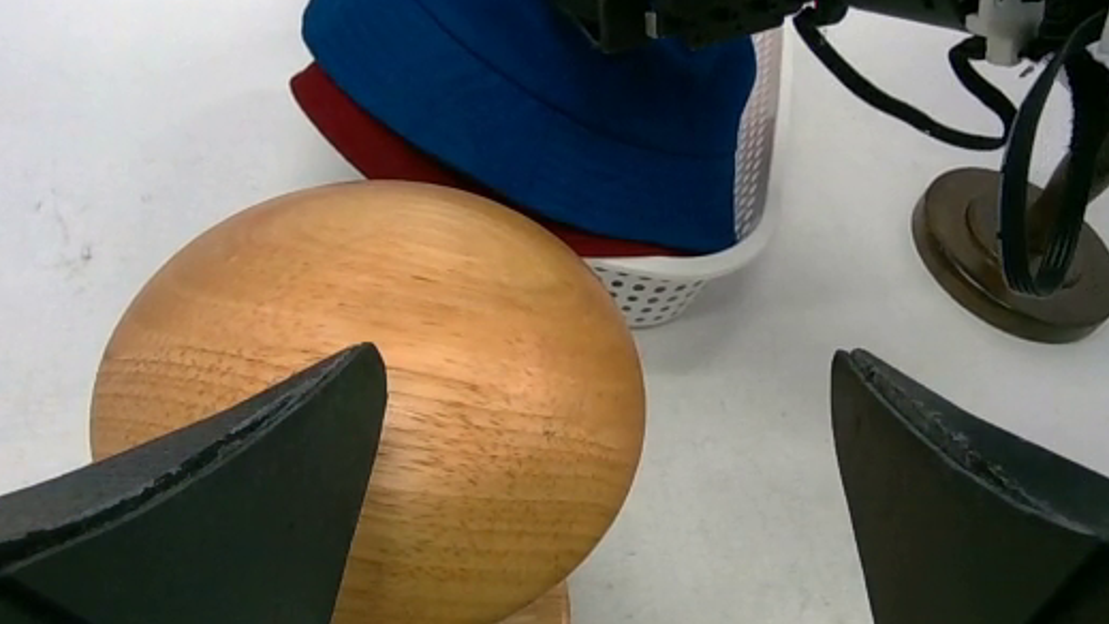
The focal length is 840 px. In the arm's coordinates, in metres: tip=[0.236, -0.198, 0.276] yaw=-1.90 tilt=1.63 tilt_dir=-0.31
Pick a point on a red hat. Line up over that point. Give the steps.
Red hat: at (379, 154)
Spot straight below the gripper: (563, 473)
Offset right in the image ≈ -0.077 m
Offset up in the image ≈ 0.195 m
Image right, in the arm's axes = (cos(yaw), sin(yaw)) = (cos(-1.90), sin(-1.90)) = (-0.323, -0.946)
Image up, in the arm's axes = (-sin(yaw), cos(yaw)) = (0.946, -0.323)
Move = offset right × image right + offset up × image up = -0.077 × (-0.323, -0.946) + 0.195 × (0.946, -0.323) = (0.209, 0.010) m
New position = tip + move = (0.236, -0.198) + (0.209, 0.010) = (0.445, -0.188) m
Length of the move = √(0.209² + 0.010²) = 0.209 m
Lined up before moving (within 0.02 m)? 0.209 ≥ 0.02, so no
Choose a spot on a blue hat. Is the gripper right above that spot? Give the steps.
Blue hat: at (441, 30)
Spot straight below the gripper: (563, 473)
Offset right in the image ≈ -0.062 m
Offset up in the image ≈ 0.241 m
Image right, in the arm's axes = (cos(yaw), sin(yaw)) = (cos(-1.90), sin(-1.90)) = (-0.323, -0.946)
Image up, in the arm's axes = (-sin(yaw), cos(yaw)) = (0.946, -0.323)
Move = offset right × image right + offset up × image up = -0.062 × (-0.323, -0.946) + 0.241 × (0.946, -0.323) = (0.248, -0.019) m
New position = tip + move = (0.236, -0.198) + (0.248, -0.019) = (0.484, -0.217) m
Length of the move = √(0.248² + (-0.019)²) = 0.249 m
Lined up (within 0.02 m)? 0.249 ≥ 0.02, so no
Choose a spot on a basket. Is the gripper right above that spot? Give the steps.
Basket: at (654, 289)
Spot straight below the gripper: (563, 473)
Offset right in the image ≈ 0.065 m
Offset up in the image ≈ 0.200 m
Image right, in the arm's axes = (cos(yaw), sin(yaw)) = (cos(-1.90), sin(-1.90)) = (-0.323, -0.946)
Image up, in the arm's axes = (-sin(yaw), cos(yaw)) = (0.946, -0.323)
Move = offset right × image right + offset up × image up = 0.065 × (-0.323, -0.946) + 0.200 × (0.946, -0.323) = (0.168, -0.126) m
New position = tip + move = (0.236, -0.198) + (0.168, -0.126) = (0.404, -0.324) m
Length of the move = √(0.168² + (-0.126)²) = 0.210 m
Lined up (within 0.02 m)? 0.210 ≥ 0.02, so no
